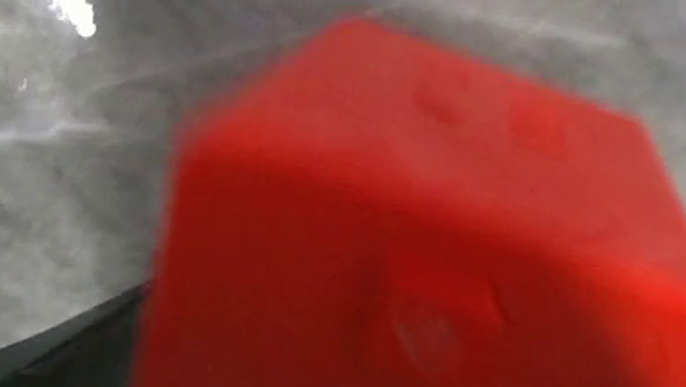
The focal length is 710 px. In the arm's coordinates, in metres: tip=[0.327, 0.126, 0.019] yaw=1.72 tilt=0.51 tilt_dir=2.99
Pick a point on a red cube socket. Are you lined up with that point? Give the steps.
Red cube socket: pixel (421, 327)
Going straight down, the gripper lands at: (381, 298)
Offset right in the picture ≈ -0.001 m
Offset up in the picture ≈ 0.028 m, ignoring height (the point only appears below the landing spot because of the viewpoint)
Picture right, in the arm's axes = (cos(yaw), sin(yaw)) = (cos(1.72), sin(1.72)) = (-0.149, 0.989)
Picture up, in the arm's axes = (-sin(yaw), cos(yaw)) = (-0.989, -0.149)
Move = offset right × picture right + offset up × picture up = -0.001 × (-0.149, 0.989) + 0.028 × (-0.989, -0.149) = (-0.028, -0.005) m
Goal = tip + move = (0.327, 0.126) + (-0.028, -0.005) = (0.299, 0.121) m
Length of the move = √((-0.028)² + (-0.005)²) = 0.028 m
Lined up (within 0.02 m)? 0.028 ≥ 0.02, so no
